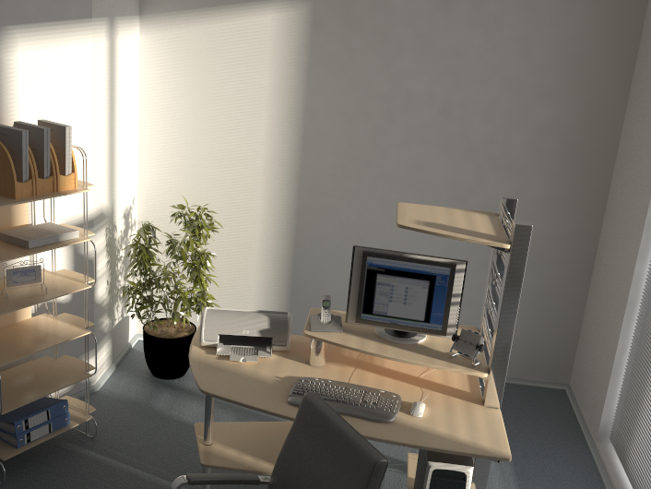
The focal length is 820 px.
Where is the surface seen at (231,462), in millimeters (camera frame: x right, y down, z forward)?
(-435, 1014, 3770)

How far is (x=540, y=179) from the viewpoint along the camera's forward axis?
5122mm

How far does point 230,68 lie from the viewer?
5112mm

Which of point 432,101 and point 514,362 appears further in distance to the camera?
point 514,362

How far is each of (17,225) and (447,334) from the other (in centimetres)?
219

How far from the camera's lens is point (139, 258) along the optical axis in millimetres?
4766

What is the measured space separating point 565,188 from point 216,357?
8.43 ft

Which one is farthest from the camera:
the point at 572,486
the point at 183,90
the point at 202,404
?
the point at 183,90

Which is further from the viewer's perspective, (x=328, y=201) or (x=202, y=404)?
(x=328, y=201)

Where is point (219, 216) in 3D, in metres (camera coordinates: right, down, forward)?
(-0.69, -0.18, 5.39)

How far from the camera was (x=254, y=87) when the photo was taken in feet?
16.8

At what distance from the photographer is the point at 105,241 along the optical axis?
191 inches

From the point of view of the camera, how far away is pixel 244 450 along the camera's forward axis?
3.88m

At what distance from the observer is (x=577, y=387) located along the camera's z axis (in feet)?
17.3

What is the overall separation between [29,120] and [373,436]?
2.34 meters

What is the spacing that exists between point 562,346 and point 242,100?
2647 mm

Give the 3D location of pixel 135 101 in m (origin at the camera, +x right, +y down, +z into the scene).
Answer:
(-1.18, -0.89, 5.15)

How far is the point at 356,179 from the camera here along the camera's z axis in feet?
17.2

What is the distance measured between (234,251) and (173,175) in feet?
2.06

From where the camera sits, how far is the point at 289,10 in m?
4.98

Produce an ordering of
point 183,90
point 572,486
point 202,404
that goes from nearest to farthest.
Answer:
point 572,486 < point 202,404 < point 183,90

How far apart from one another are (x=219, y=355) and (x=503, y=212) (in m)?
1.48

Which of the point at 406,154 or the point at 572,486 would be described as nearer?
the point at 572,486
